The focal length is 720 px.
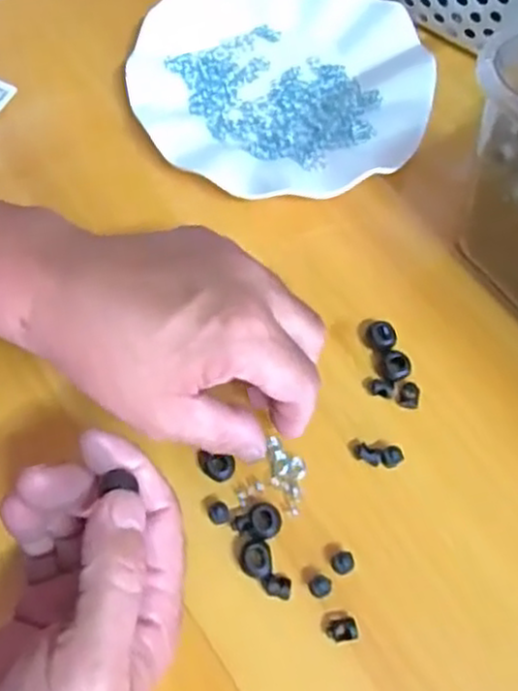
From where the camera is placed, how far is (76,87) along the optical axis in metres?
0.441

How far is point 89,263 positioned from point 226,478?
12.8 centimetres

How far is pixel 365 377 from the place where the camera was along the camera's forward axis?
1.268ft

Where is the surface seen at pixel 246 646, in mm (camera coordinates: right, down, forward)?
(-8, 127, 346)

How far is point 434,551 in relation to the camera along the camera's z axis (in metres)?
0.357

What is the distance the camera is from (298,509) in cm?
36.1

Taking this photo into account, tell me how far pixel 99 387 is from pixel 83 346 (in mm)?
18

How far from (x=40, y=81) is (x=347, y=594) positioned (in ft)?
1.136

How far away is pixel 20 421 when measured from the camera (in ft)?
1.194

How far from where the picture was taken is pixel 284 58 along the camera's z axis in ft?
1.494

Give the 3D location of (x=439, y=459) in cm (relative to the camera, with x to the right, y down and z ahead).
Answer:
(8.3, 5.0, 37.2)

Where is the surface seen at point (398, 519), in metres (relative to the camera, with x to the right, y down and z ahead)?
(0.061, 0.076, 0.363)

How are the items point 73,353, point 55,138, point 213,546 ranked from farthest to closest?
point 55,138 → point 213,546 → point 73,353

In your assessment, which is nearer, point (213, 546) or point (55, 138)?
point (213, 546)

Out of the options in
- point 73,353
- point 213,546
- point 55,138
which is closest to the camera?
point 73,353

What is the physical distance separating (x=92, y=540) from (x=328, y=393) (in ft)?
0.514

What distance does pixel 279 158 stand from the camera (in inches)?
16.59

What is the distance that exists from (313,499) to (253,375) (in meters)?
0.095

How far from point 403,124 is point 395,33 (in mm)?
78

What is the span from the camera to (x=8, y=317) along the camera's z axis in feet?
0.918

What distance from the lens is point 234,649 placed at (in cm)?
34.7
